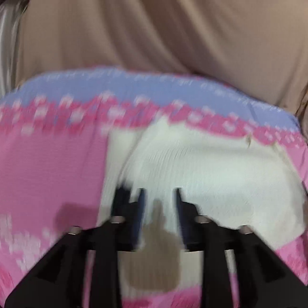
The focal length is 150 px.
**What's the z-distance of the white knit garment @ (x=207, y=170) from the camera?
A) 10.3 centimetres
B) 20.8 centimetres**
B

**Estimate how far from the lens the point at (x=174, y=226) is.
A) 10.5 centimetres
B) 15.6 centimetres**
B

**in the picture how much farther away the point at (x=241, y=87) is than the point at (x=53, y=207)
A) 63.7 centimetres
B) 38.6 centimetres**
B

**Which sits in front relative to the camera, the point at (x=86, y=175) or the point at (x=99, y=146)?
A) the point at (x=99, y=146)
B) the point at (x=86, y=175)**
B

**Give the depth of the point at (x=123, y=80) relative to the camera.
A) 60.4 centimetres
B) 37.2 centimetres**
B

**Camera distance of the point at (x=159, y=43)?
A) 41.5 centimetres
B) 22.2 centimetres**
A

